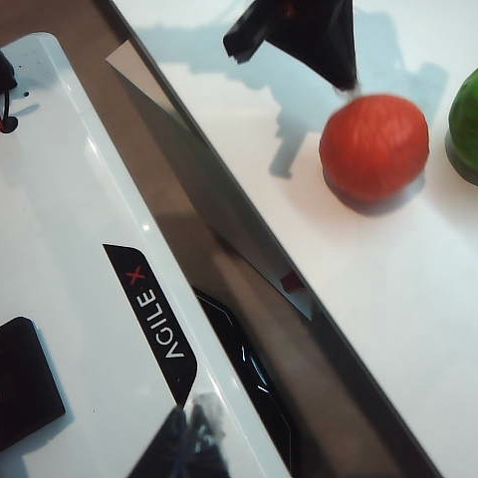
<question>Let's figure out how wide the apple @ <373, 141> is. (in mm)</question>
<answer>71 millimeters</answer>
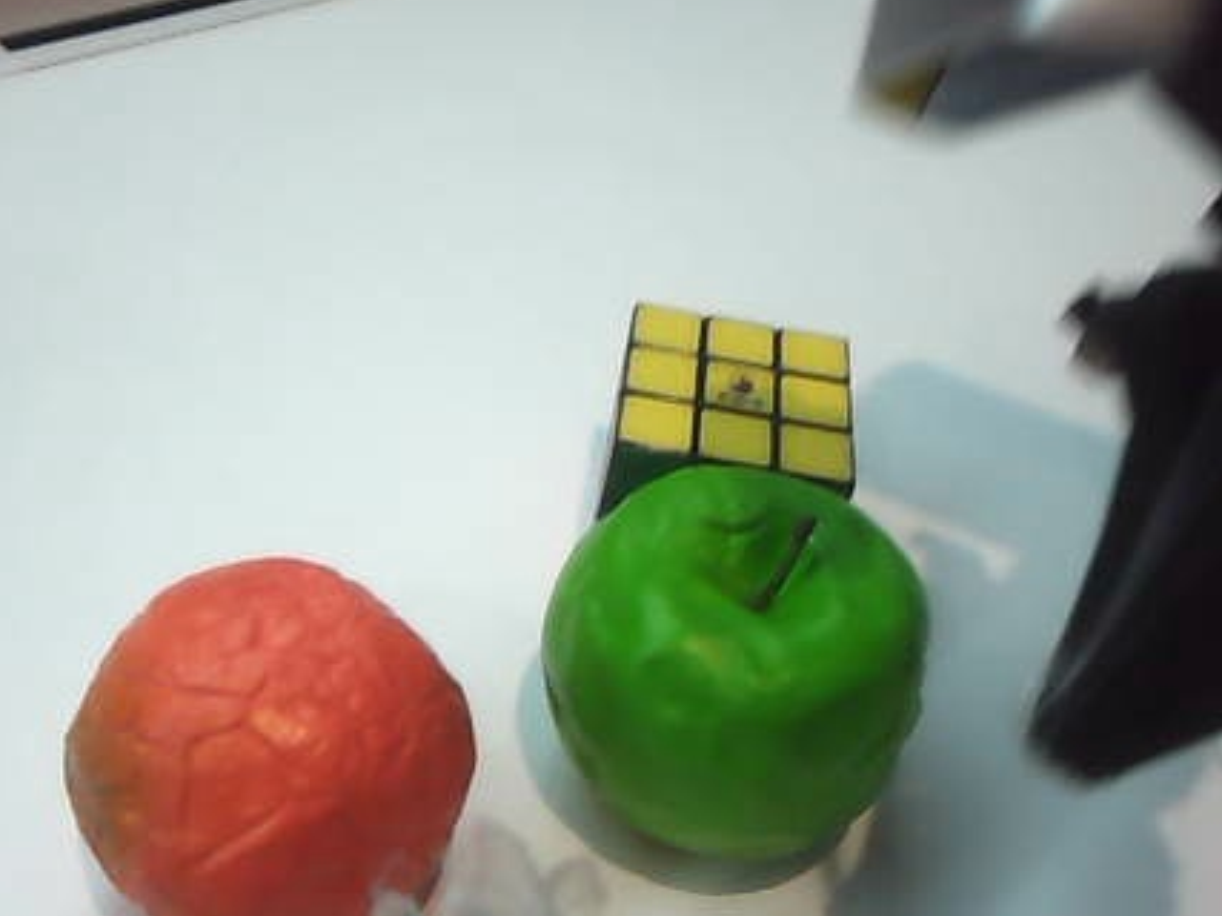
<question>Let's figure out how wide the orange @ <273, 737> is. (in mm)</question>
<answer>65 millimeters</answer>
